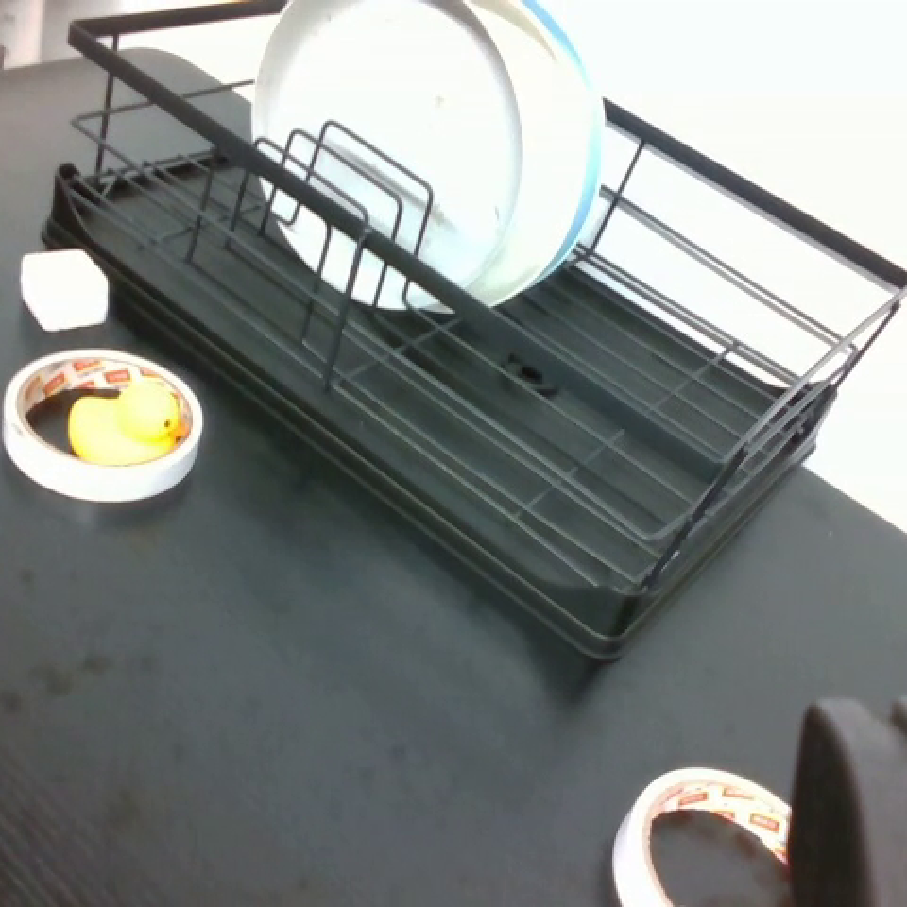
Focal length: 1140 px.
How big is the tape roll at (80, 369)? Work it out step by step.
True span ≈ 9.0 cm
Edge pixels: (4, 426), (203, 426)
Apparent span = 203 - 4 = 199 px
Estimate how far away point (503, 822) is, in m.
0.47
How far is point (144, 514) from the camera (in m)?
0.53
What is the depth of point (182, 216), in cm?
71.6
